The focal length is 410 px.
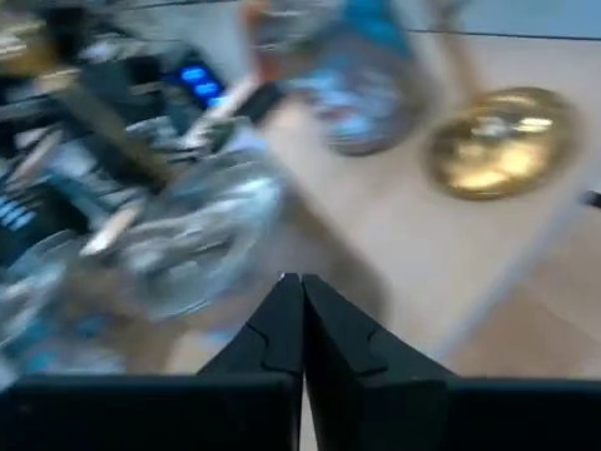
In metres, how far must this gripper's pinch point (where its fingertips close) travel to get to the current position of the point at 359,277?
0.075

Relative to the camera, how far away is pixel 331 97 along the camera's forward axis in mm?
211

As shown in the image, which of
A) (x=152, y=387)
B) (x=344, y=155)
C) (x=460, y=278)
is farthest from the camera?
(x=344, y=155)

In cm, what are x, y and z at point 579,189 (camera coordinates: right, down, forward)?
(10.9, -1.4, 16.9)

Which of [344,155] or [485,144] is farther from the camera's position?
[344,155]

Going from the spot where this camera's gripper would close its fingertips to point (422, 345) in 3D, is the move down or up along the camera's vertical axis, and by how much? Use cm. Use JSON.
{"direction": "down", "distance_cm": 2.9}

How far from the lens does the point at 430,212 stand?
0.200m

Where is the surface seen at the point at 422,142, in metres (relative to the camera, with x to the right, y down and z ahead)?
(0.066, -0.045, 0.228)

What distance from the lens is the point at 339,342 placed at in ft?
0.232

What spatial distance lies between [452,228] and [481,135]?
4.8 cm

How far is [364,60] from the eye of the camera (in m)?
0.199

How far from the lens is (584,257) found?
0.958 feet

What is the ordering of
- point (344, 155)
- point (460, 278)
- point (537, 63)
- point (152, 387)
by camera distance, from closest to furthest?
point (152, 387), point (460, 278), point (537, 63), point (344, 155)

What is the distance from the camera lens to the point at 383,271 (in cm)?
19.5

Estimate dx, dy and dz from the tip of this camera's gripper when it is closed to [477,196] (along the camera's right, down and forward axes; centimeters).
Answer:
(7.7, -3.1, 7.7)

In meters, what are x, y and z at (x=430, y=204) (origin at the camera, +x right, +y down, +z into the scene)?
(0.062, -0.010, 0.202)

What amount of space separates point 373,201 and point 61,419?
0.202m

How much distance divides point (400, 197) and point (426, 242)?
1.29 inches

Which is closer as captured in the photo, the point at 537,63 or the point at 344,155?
the point at 537,63

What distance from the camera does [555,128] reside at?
182 millimetres

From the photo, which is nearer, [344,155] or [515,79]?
[515,79]

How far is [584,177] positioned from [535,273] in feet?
0.503

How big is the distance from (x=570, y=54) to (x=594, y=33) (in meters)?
0.015

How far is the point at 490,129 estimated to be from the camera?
19.8 cm

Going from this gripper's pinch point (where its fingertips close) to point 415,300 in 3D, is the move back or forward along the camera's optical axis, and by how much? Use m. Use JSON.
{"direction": "forward", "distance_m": 0.069}

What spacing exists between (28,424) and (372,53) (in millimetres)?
202

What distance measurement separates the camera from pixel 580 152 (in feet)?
0.578
